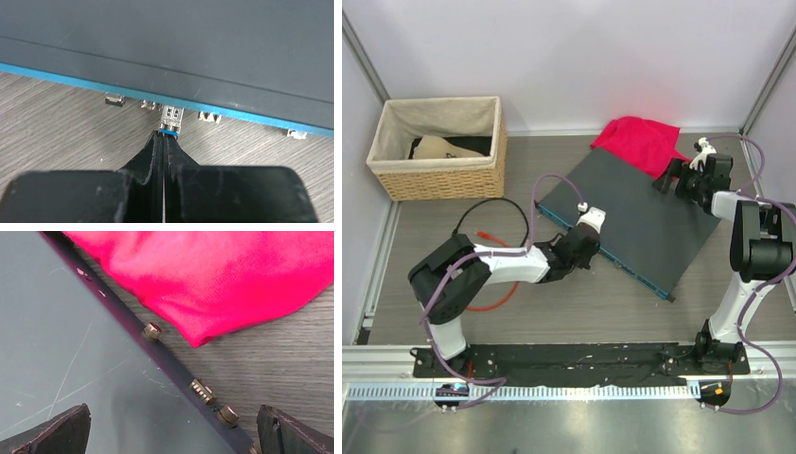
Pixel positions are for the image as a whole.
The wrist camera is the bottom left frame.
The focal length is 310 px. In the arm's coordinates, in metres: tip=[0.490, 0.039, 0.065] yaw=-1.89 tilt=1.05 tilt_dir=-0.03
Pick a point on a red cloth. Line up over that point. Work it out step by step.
Red cloth: pixel (242, 250)
Spot straight below the gripper: (178, 414)
Error right in the picture ~ 0.027 m
Error up in the picture ~ 0.089 m
Picture right, in the arm's axes = (cos(yaw), sin(yaw)) = (cos(-1.89), sin(-1.89)) = (-0.314, -0.949)
Picture up, in the arm's axes = (-sin(yaw), cos(yaw)) = (0.949, -0.314)
Move = error right * picture right + error up * picture up = 0.027 * (-0.314, -0.949) + 0.089 * (0.949, -0.314) = (0.076, -0.054) m
Goal = tip + move = (0.490, 0.039) + (0.076, -0.054) = (0.566, -0.015) m
Distance to move = sqrt(0.076**2 + (-0.054)**2) = 0.093 m
Already lined up (within 0.02 m)? 0.093 >= 0.02, so no
